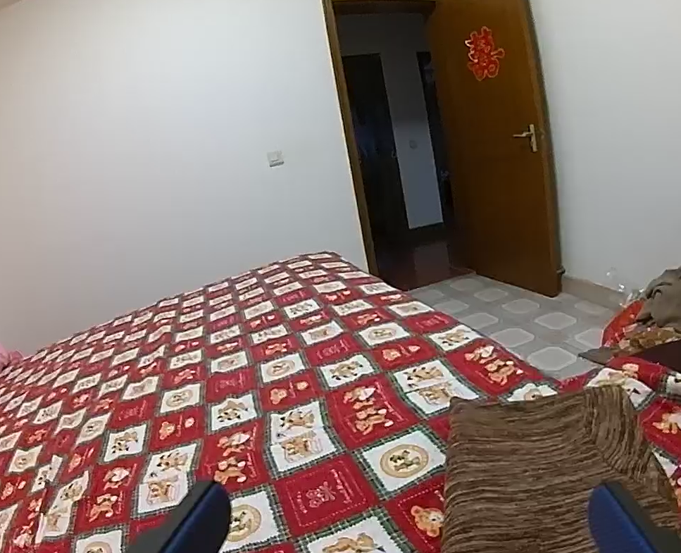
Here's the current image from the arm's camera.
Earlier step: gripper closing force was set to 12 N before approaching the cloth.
How much deeper does point column 408, row 255 sit in the image than point column 491, row 71 (m)?
Answer:
approximately 1.50 m
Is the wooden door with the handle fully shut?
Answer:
No, it's standing open.
What's the distance to the bed at column 291, row 332 from the camera position (m)?
Answer:
approximately 0.87 m
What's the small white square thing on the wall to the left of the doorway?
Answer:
It looks like a light switch.
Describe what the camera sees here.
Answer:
A bedroom with a bed under a red and white checkered teddy bear cover, a brown striped cloth lying on it, and an open wooden door with a red decoration in the background.
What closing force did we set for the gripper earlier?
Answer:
12 N
